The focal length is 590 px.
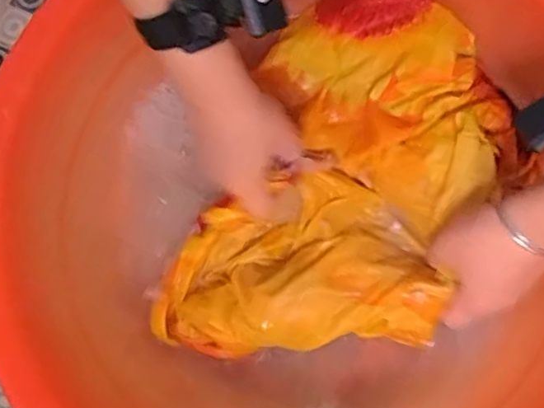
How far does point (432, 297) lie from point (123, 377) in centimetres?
24.1

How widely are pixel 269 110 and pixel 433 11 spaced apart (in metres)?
0.160

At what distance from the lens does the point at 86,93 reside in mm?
472

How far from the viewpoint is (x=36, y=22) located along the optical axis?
42.2 centimetres

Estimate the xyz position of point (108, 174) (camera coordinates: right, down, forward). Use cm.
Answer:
(-13.7, -2.5, 50.4)

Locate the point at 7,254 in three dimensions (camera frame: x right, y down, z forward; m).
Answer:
(-0.179, 0.034, 0.411)

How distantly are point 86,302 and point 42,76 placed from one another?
173 mm

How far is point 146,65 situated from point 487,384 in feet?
1.229

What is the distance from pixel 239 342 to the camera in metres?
0.479

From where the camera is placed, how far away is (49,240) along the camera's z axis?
1.480 feet

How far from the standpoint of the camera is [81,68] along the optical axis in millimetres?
456

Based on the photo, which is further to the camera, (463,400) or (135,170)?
(135,170)

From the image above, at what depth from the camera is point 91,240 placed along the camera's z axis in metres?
0.490

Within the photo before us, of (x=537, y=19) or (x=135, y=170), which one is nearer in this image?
(x=537, y=19)

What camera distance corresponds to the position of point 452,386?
0.450 m

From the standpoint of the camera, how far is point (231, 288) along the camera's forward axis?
48.4cm

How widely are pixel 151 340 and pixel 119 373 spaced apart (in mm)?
45

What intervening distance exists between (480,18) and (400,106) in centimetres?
10.3

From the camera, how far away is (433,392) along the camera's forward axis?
45.5 cm

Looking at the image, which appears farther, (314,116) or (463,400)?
(314,116)

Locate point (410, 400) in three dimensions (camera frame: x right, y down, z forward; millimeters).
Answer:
(108, 153, 458)
